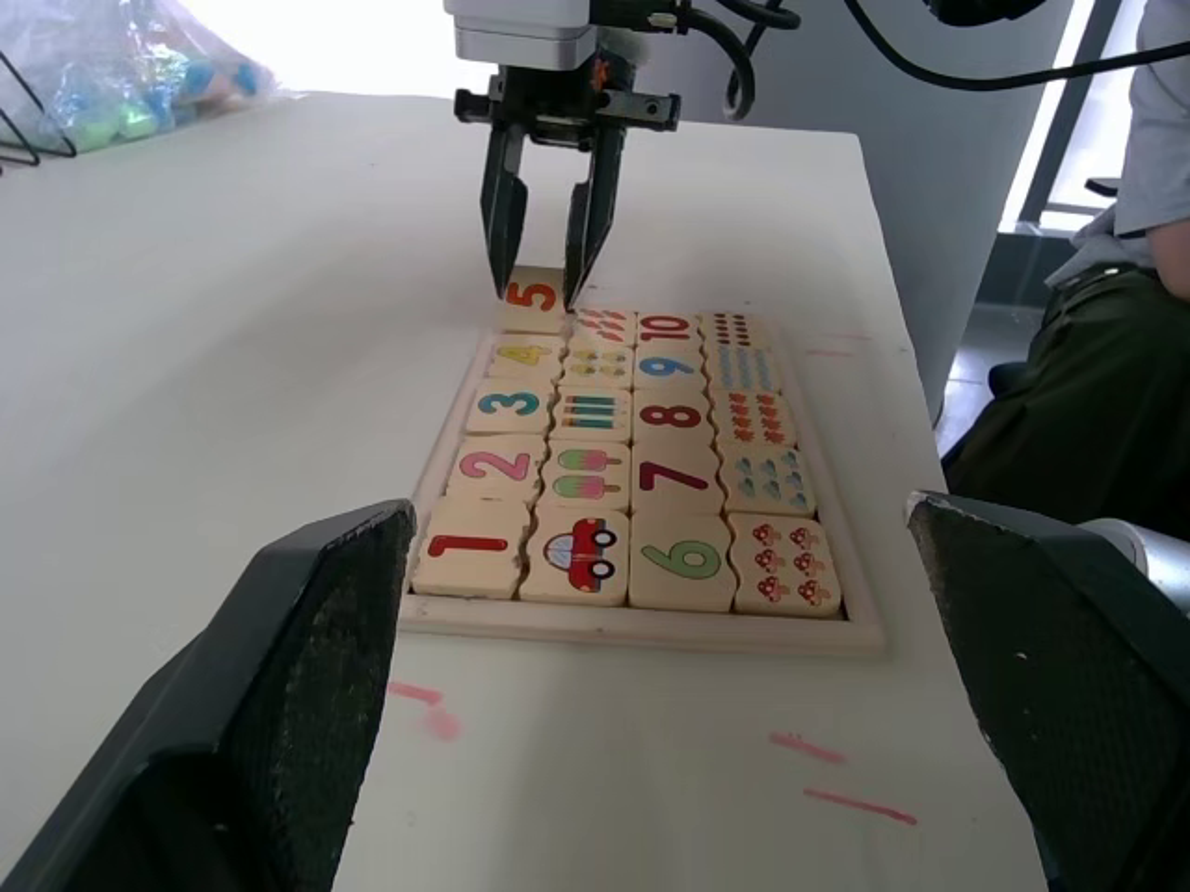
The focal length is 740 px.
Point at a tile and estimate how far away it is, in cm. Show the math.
Position in the image: (577, 549)
Edge pixels: (527, 553), (627, 559)
Span in pixels = √((627 - 527)² + (559 - 553)²) = 100 px
Actual span ≈ 2.7 cm
Distance = focal length × actual span / span in pixels = 740 × 2.7 / 100 = 20.0 cm
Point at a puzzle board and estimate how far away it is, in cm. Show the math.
Position in the image: (625, 487)
Edge pixels: (436, 447), (828, 472)
Span in pixels = √((828 - 436)² + (472 - 447)²) = 393 px
Actual span ≈ 12.9 cm
Distance = focal length × actual span / span in pixels = 740 × 12.9 / 393 = 24.3 cm
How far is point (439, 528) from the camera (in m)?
0.21
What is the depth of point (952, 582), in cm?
9.1
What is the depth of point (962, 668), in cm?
9.0
